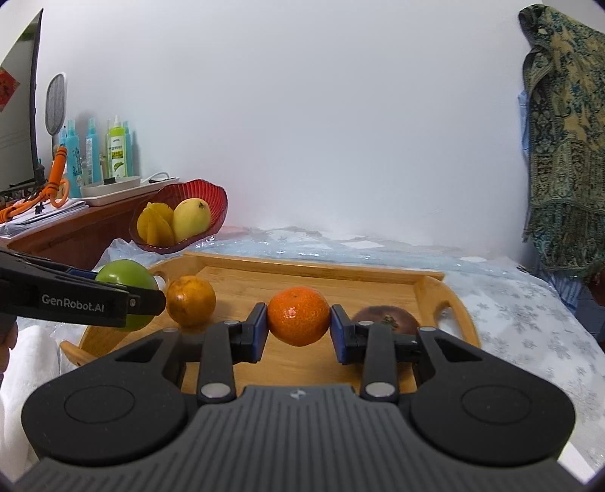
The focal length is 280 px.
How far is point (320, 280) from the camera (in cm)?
36.4
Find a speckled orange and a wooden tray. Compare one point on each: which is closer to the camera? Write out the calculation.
Speckled orange: pixel (297, 311), depth ~ 13.1 cm
Wooden tray: pixel (242, 282), depth ~ 36.0 cm
Compare the depths: 13.1 < 36.0
Closer: speckled orange
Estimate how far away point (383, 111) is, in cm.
56.5
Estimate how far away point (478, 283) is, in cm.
36.6
